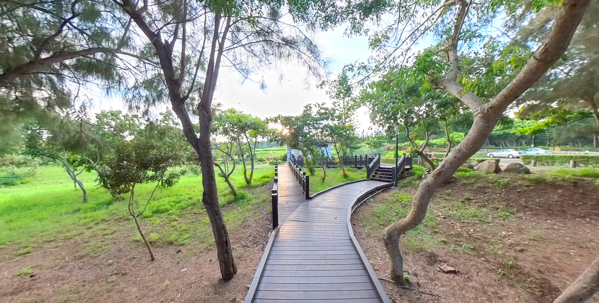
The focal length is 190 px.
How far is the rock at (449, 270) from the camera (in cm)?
333.6
